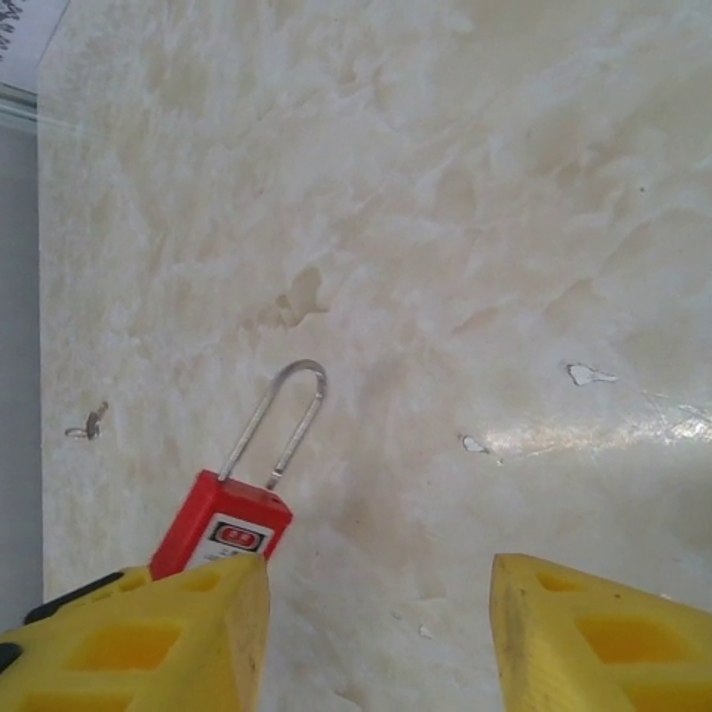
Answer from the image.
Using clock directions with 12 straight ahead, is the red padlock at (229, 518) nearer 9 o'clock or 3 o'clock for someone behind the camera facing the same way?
9 o'clock
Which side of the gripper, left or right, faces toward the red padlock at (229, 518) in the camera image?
left
